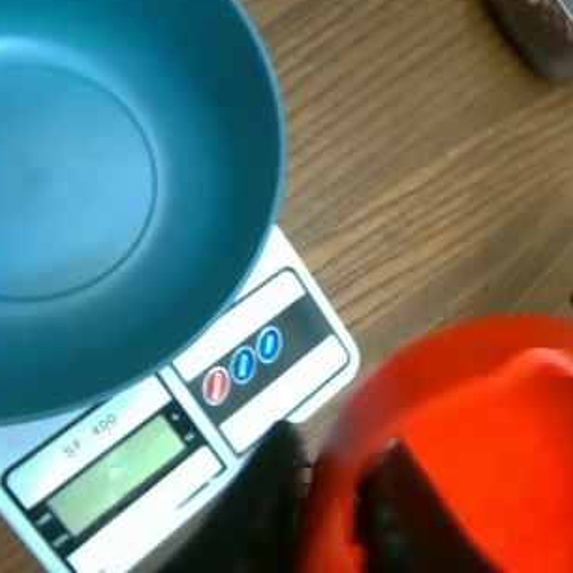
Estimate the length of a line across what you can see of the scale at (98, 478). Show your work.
True size ~ 15.2 cm
Opposite edges: (6, 518), (336, 317)
Size in the image = sqrt((336 - 6)**2 + (518 - 317)**2) = 386 px
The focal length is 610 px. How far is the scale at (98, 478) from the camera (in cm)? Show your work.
Distance = focal length * true size / size in the image = 610 * 15.2 / 386 = 24.0 cm
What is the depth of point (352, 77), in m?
0.333
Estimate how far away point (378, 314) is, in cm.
31.2
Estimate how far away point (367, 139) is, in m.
0.329
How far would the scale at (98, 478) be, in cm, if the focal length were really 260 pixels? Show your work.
Distance = focal length * true size / size in the image = 260 * 15.2 / 386 = 10.2 cm
